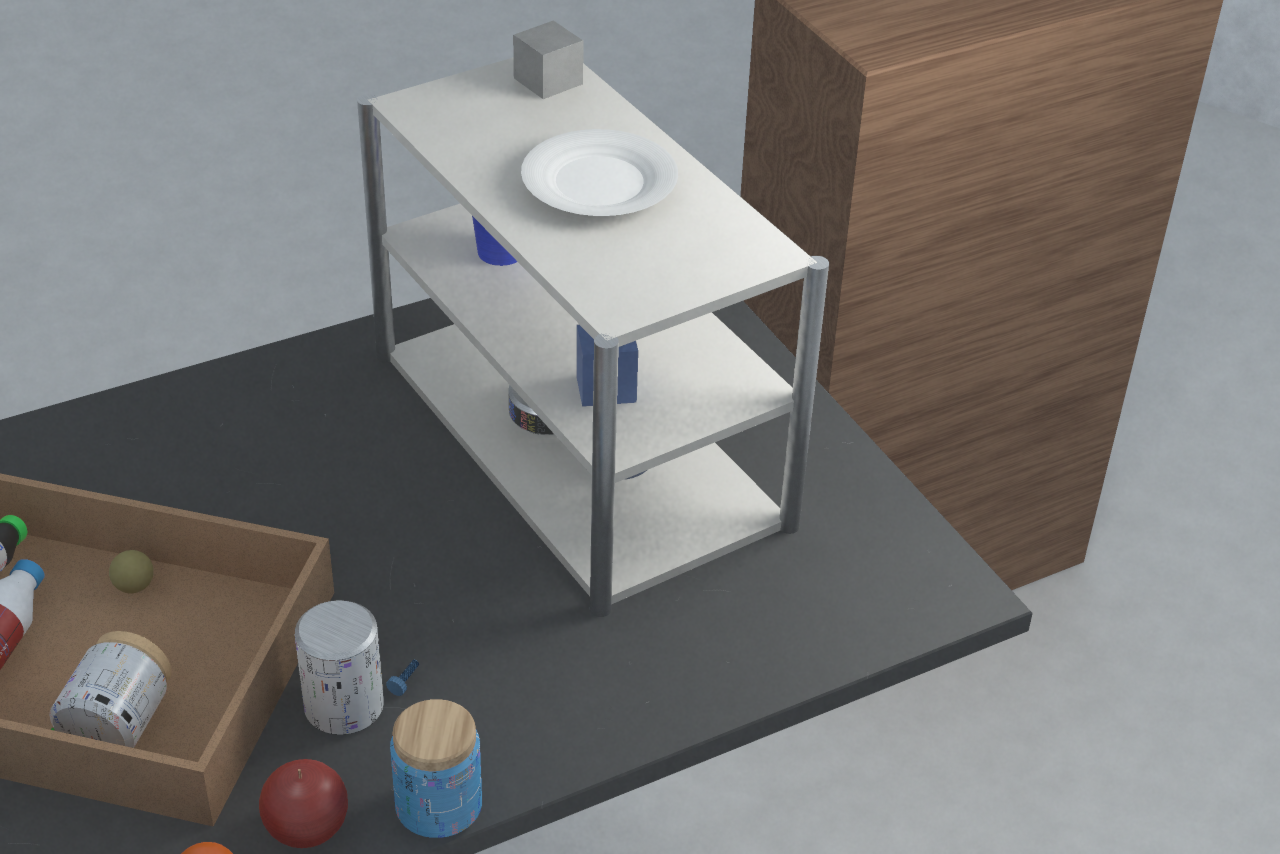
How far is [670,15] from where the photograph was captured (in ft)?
14.850

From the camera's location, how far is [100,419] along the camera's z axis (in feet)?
7.000

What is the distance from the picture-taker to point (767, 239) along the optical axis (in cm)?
183.9

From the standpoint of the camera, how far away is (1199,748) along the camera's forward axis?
2888 mm

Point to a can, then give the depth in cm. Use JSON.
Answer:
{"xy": [339, 667], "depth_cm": 174.0}

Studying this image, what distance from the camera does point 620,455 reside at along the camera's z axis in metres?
1.847

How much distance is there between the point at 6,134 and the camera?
4063 mm

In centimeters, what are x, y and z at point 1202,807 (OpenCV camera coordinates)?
(81.2, 54.9, 280.4)

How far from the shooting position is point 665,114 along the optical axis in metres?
4.196

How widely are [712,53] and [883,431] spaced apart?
189.7 cm

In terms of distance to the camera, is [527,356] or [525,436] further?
[525,436]

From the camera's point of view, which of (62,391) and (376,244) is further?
(62,391)

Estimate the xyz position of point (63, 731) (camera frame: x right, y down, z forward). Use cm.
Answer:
(-51.9, 27.4, 174.8)

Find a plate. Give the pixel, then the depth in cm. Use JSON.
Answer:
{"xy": [599, 172], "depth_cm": 191.1}

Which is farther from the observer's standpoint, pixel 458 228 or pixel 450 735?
pixel 458 228

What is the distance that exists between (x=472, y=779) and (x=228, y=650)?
327 millimetres

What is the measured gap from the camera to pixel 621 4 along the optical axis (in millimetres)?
4560

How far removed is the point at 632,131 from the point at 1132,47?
2.736 feet

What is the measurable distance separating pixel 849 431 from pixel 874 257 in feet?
1.334
